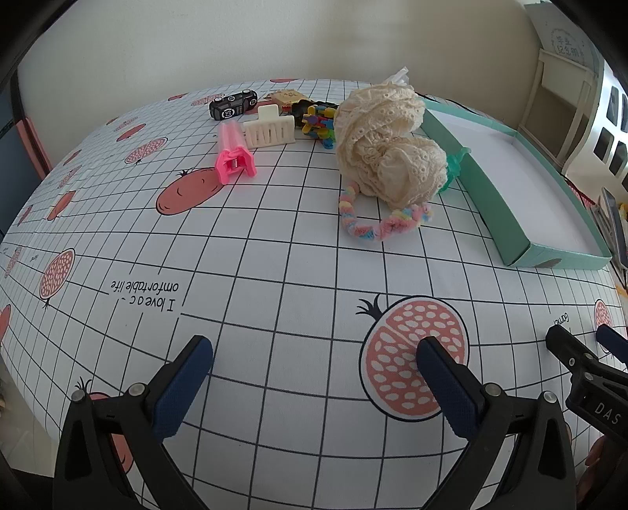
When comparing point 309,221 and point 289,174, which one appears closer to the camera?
point 309,221

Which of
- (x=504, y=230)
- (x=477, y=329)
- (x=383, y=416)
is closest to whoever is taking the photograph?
(x=383, y=416)

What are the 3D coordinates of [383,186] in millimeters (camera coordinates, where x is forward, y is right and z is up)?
(147, 46, 55)

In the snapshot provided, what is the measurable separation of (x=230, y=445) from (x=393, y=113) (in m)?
0.21

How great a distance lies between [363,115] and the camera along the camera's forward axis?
5.26 inches

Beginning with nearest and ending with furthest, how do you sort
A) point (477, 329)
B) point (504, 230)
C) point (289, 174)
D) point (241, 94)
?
point (477, 329) < point (504, 230) < point (289, 174) < point (241, 94)

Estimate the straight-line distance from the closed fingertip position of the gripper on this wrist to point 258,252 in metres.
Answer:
0.06

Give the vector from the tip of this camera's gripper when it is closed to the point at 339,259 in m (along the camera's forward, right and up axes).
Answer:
(0.015, 0.016, 0.041)

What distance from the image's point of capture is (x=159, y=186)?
19.8cm

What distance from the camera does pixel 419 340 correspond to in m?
0.12

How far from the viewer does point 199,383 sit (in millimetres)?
91

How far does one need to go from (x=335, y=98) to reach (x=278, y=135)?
20.3 centimetres

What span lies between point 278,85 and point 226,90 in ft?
0.41

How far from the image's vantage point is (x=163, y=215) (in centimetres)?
17.2

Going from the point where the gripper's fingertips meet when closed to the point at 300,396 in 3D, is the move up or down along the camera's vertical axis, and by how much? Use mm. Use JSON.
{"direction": "down", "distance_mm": 25}

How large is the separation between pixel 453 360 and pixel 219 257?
14.2 centimetres

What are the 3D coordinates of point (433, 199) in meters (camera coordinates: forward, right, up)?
(0.180, 0.102, 0.059)

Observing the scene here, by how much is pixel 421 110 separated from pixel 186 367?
0.652 ft

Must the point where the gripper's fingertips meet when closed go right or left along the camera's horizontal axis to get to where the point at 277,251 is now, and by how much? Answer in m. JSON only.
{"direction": "left", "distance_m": 0.022}

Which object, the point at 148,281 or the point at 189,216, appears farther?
the point at 189,216

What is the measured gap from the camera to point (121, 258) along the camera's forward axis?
5.83 inches

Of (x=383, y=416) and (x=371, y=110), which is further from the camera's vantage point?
(x=371, y=110)

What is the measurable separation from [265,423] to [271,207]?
0.14 meters

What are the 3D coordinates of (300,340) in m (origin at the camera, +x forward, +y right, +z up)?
(0.118, -0.006, -0.036)

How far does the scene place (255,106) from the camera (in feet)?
1.03

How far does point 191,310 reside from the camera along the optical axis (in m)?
0.13

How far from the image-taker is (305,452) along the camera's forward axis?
3.43 inches
